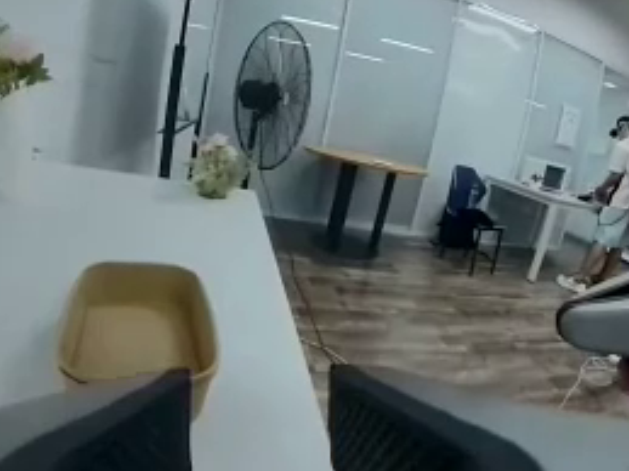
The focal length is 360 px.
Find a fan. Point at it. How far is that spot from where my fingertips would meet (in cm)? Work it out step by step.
Where the fingertips would meet: pixel (287, 358), depth ≈ 11.0 cm
Fan: pixel (275, 71), depth ≈ 191.8 cm
Forward = object depth - fingertip depth = 191.8 - 11.0 = 180.8 cm
Right of the fingertips ≈ 6.4 cm
Down from the fingertips ≈ -69.1 cm
Total distance = sqrt(forward^2 + right^2 + down^2) = sqrt(180.8^2 + 6.4^2 + (-69.1)^2) = 193.7 cm
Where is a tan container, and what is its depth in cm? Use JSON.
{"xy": [134, 316], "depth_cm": 34.0}
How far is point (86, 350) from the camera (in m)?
0.280
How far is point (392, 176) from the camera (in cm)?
278.5
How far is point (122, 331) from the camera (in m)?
0.316
